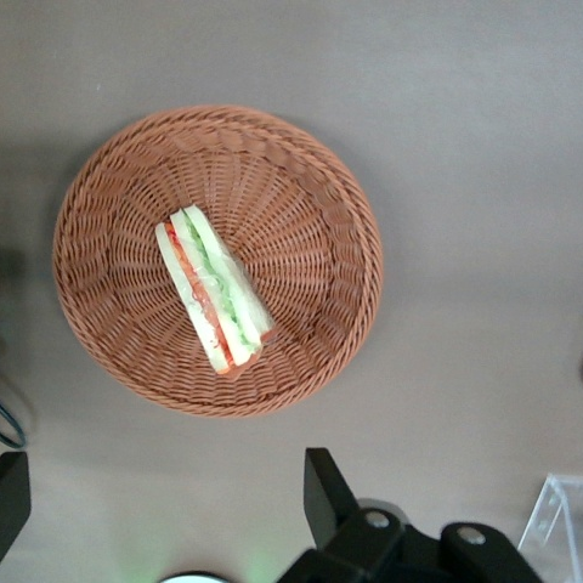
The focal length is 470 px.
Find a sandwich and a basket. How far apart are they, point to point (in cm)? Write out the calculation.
Sandwich: pixel (210, 289), depth ≈ 38.3 cm
Basket: pixel (326, 219), depth ≈ 43.0 cm
Offset in the image plane ≈ 12.2 cm
Depth offset = 43.0 − 38.3 = 4.7 cm
Distance = √(offset in the image plane² + depth offset²) = √(12.2² + 4.7²) = 13.1 cm
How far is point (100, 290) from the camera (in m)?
0.461
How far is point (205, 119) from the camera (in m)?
0.364
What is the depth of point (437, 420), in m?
0.521
